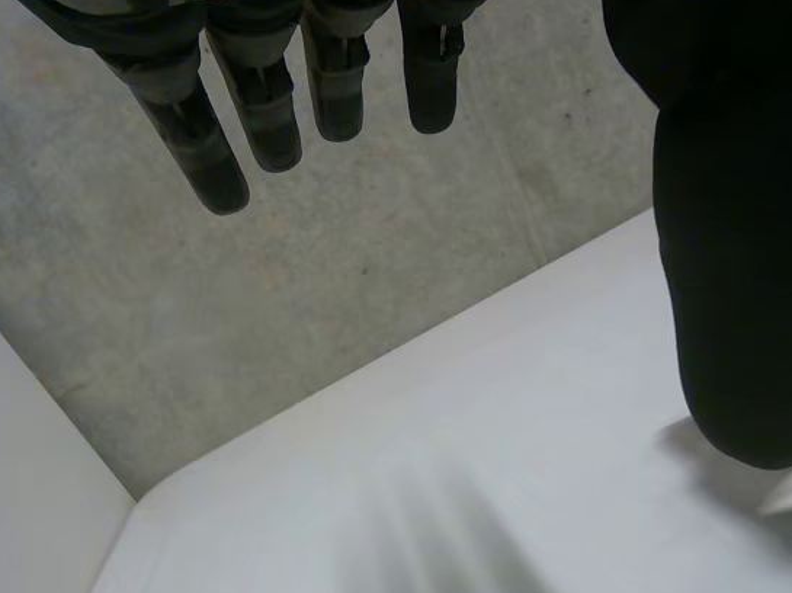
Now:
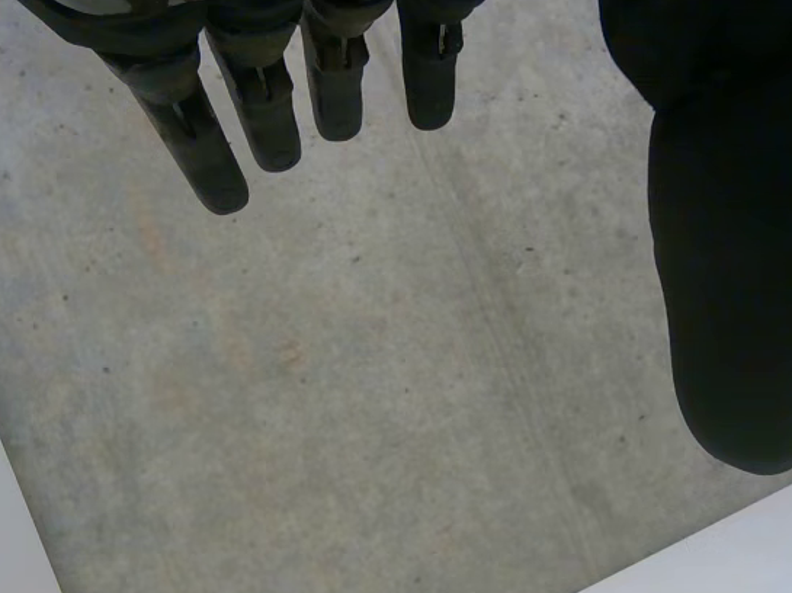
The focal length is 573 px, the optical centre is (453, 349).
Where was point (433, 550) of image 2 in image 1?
[378, 239]
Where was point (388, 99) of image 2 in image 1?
out of view
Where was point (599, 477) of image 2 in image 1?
[545, 158]
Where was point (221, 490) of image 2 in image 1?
[134, 183]
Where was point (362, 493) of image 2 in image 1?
[295, 181]
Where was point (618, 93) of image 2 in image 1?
out of view
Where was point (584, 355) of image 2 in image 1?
[527, 17]
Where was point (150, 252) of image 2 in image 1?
out of view
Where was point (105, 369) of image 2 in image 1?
out of view
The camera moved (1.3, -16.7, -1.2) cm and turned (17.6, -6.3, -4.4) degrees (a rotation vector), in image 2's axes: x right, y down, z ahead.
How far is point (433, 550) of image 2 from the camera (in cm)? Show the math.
Match in image 1: (378, 239)
Lens distortion: small
With the camera's turn undone = (378, 239) rotated by (-17.6, 6.3, 4.4) degrees = (444, 414)
Parallax in y = 414 - 550 = -136 px
Pixels from centre = 414 - 349 = 65 px
Depth = (focal length * move down - pixels from centre * move ahead) / parallax = (573 * (-16.7) - 65 * (-1.2)) / (-136) = (-9569.1 - (-78)) / (-136) = -9491.1 / (-136) = 69.8 cm
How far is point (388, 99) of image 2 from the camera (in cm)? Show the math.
Match in image 1: out of view, so can't triangulate
Depth by eye: about 70.9 cm
